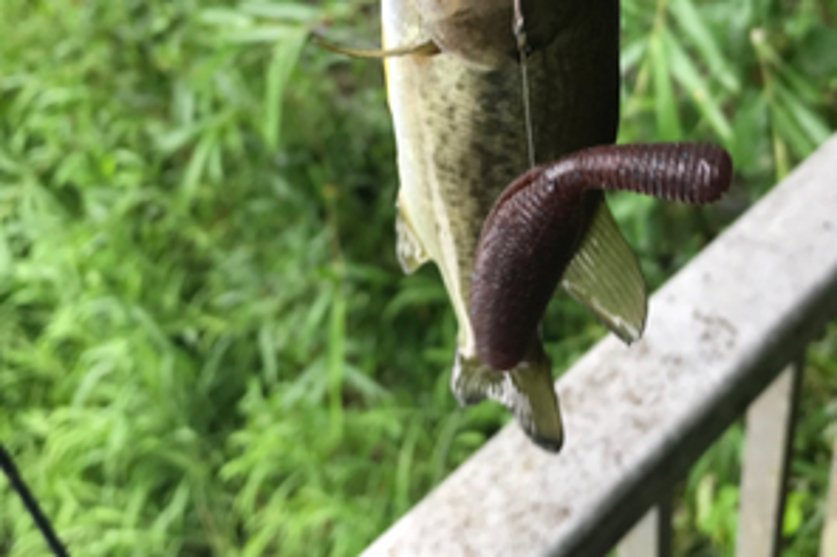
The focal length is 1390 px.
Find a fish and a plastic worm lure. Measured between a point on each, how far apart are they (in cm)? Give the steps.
Fish: pixel (501, 46), depth ≈ 21.1 cm
Plastic worm lure: pixel (561, 227), depth ≈ 17.0 cm
Offset across the image ≈ 2.4 cm
Depth offset = 21.1 − 17.0 = 4.1 cm
Straight-line distance = √(offset across the image² + depth offset²) = √(2.4² + 4.1²) = 4.8 cm
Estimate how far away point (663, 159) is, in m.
0.146
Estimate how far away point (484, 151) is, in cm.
21.9
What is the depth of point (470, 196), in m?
0.222
